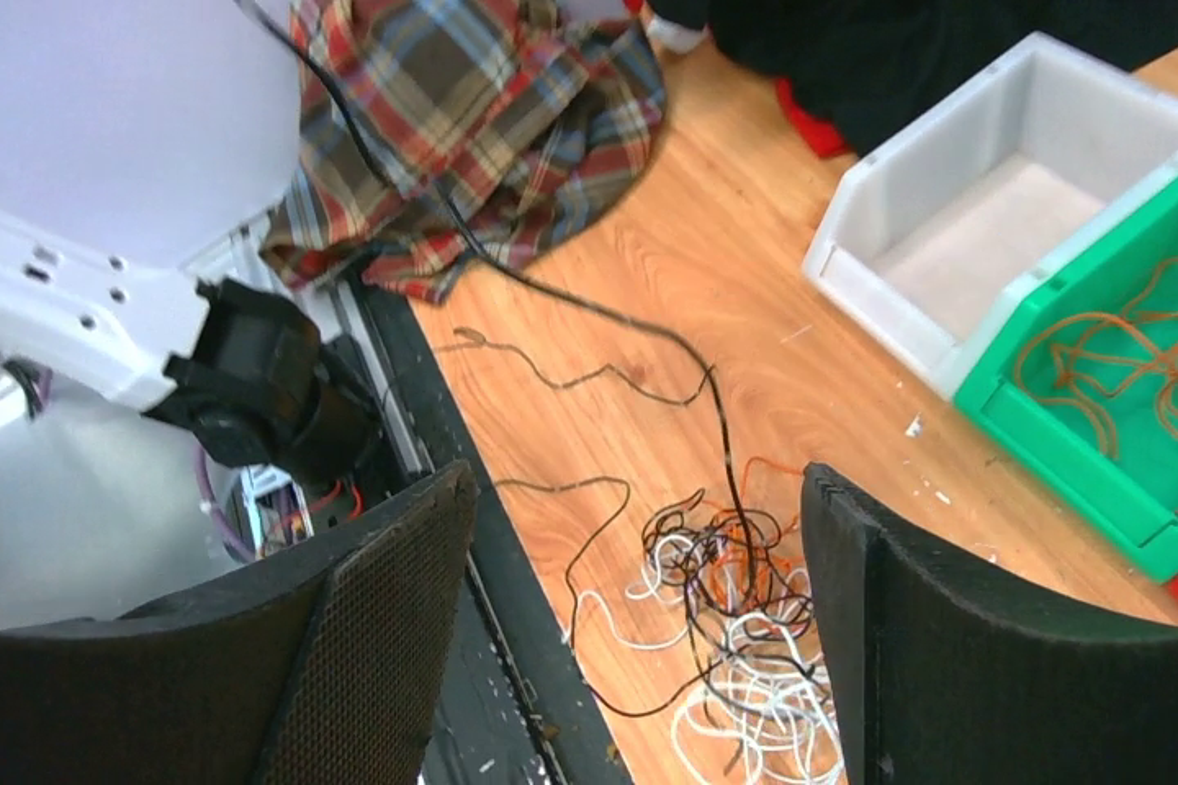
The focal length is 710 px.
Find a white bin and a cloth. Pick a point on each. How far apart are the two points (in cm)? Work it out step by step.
White bin: pixel (989, 192), depth ≈ 44.5 cm
Cloth: pixel (508, 98), depth ≈ 48.8 cm
Offset in the image plane ≈ 32.5 cm
Depth offset = 48.8 - 44.5 = 4.3 cm
Total distance = √(offset in the image plane² + depth offset²) = √(32.5² + 4.3²) = 32.8 cm
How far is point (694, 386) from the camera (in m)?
0.442
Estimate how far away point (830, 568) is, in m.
0.123
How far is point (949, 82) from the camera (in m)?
0.470
